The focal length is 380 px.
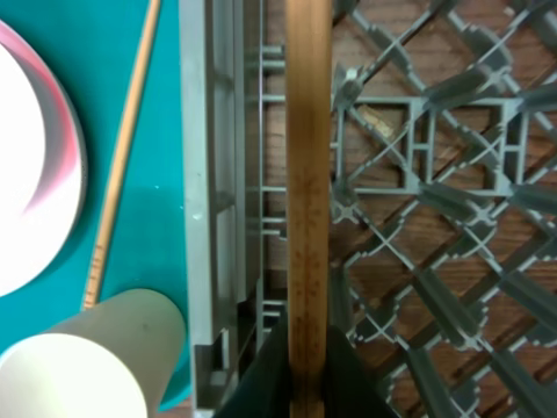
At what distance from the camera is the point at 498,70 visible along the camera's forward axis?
0.177 meters

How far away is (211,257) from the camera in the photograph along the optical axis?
14.7 cm

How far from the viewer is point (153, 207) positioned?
0.250 metres

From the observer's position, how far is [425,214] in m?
0.229

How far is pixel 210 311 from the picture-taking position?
0.149 metres

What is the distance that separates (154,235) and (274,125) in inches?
4.19

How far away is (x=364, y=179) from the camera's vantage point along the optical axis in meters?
0.224

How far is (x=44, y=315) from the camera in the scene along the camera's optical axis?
274mm

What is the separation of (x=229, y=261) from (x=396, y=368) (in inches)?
5.38

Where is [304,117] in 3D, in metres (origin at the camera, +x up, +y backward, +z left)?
(0.015, -0.061, -0.004)

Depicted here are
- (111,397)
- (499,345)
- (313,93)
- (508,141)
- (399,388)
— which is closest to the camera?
(313,93)

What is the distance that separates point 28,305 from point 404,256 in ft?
0.848

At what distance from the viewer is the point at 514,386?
0.642 ft

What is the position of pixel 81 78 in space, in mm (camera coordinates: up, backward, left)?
(81, -241, 121)

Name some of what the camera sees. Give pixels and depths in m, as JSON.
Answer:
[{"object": "stick", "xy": [309, 174], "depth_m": 0.064}]

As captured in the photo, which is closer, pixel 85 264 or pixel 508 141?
pixel 508 141

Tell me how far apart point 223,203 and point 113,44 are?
0.479ft

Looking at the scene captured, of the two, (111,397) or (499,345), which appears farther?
(499,345)
